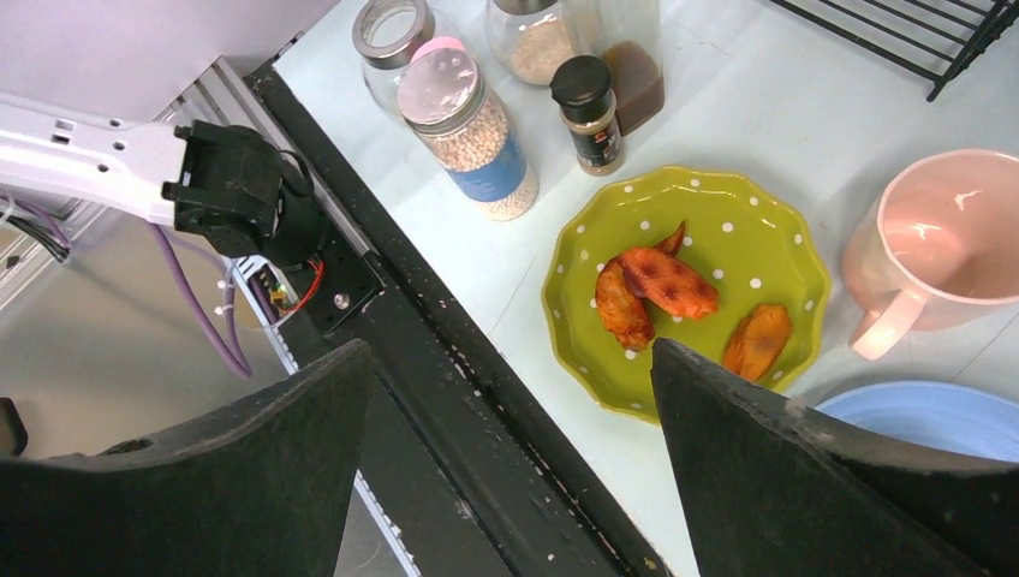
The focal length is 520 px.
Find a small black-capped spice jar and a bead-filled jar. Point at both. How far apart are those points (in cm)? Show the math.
Small black-capped spice jar: at (582, 78), depth: about 34.5 cm
Bead-filled jar: at (451, 107), depth: about 31.6 cm
Offset in the image plane: about 8.9 cm
Depth offset = 34.5 - 31.6 = 2.9 cm
Straight-line distance = sqrt(offset in the image plane^2 + depth offset^2) = sqrt(8.9^2 + 2.9^2) = 9.4 cm
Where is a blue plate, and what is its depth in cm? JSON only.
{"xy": [939, 415], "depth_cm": 30.9}
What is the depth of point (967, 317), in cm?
28.4
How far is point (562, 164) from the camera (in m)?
0.450
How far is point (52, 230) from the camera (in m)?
0.615
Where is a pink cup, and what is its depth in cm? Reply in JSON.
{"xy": [931, 251], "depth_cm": 34.2}
